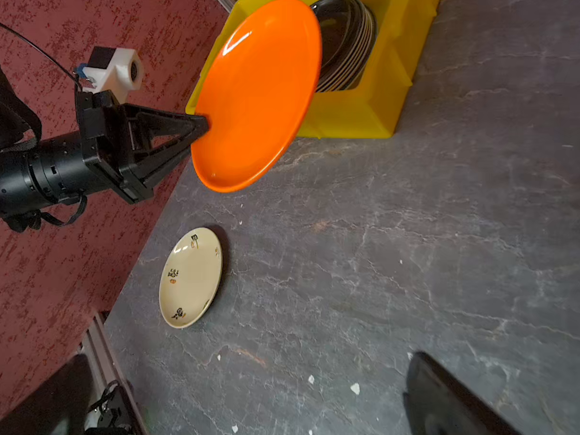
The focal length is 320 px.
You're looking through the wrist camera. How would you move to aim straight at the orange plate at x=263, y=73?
Right: 2.0 centimetres; up: 4.9 centimetres
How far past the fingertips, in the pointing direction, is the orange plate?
22.3 centimetres
